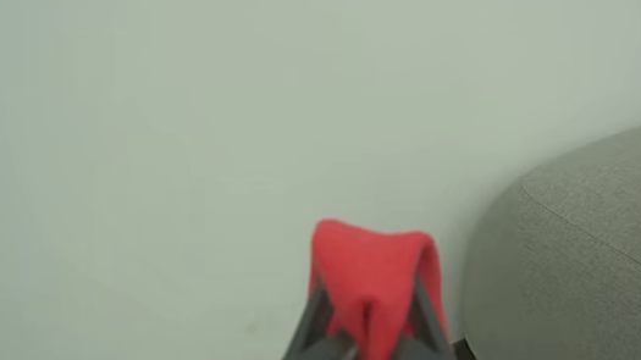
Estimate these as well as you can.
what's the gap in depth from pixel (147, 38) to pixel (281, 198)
roughly 0.107 metres
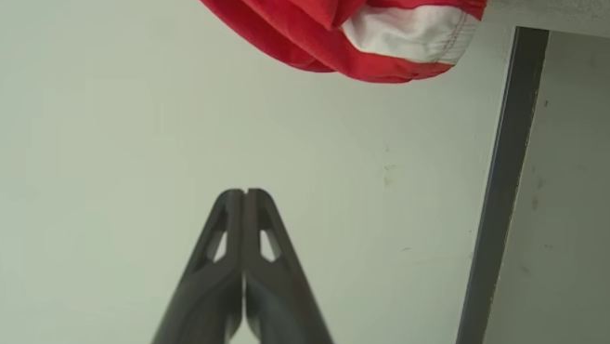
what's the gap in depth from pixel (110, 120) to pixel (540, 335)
roughly 0.170 metres
